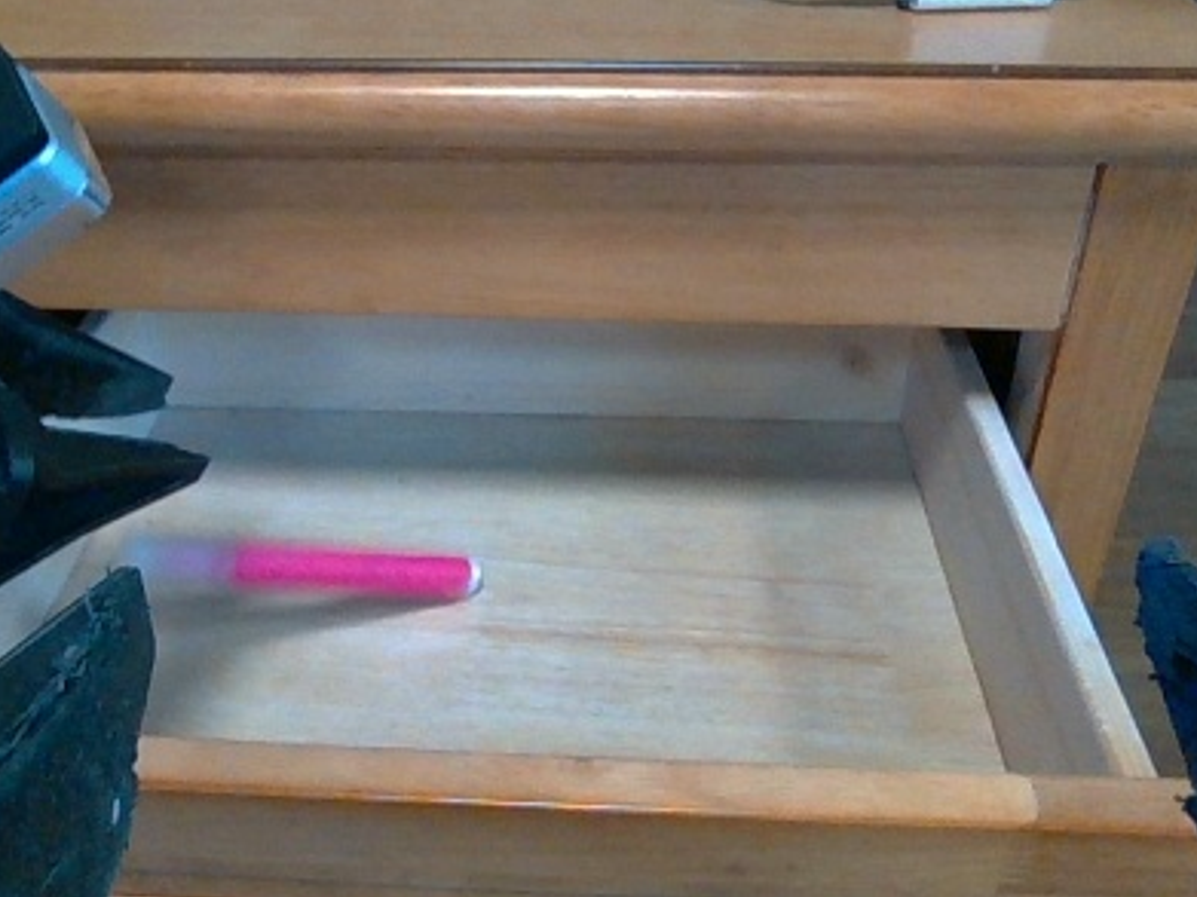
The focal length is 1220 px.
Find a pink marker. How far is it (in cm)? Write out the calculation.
Location: (179, 558)
Endpoints: (123, 556), (477, 580)
Size in the image = sqrt((477 - 123)**2 + (580 - 556)**2) = 355 px
Physical size ~ 13.9 cm
Depth = focal length * physical size / size in the image = 1220 * 13.9 / 355 = 47.8 cm
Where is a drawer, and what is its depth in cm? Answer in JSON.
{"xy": [491, 788], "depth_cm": 25.4}
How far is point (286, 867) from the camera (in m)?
0.268
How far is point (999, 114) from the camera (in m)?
0.352
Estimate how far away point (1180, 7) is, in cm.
39.9
